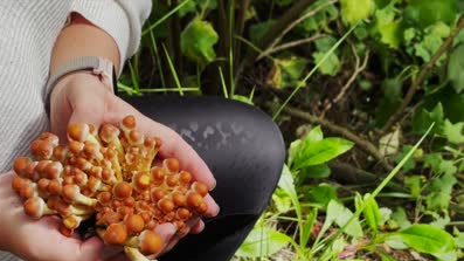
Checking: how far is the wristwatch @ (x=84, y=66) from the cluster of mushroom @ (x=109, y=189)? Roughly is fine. 0.20 m
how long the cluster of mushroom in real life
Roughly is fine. 0.15 m
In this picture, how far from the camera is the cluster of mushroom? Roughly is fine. 0.81 m
